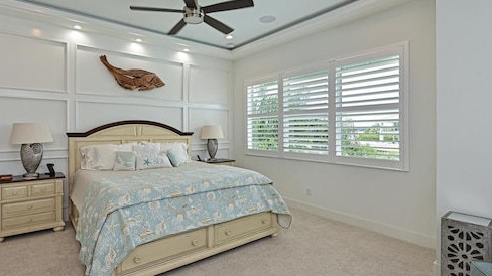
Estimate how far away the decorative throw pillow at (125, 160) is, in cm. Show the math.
Edges: (114, 161), (136, 161)
Actual size ~ 29.5 cm
Size in the image = 136 - 114 = 22 px
Focal length ~ 290 px
Distance = focal length * actual size / size in the image = 290 * 29.5 / 22 = 388.9 cm
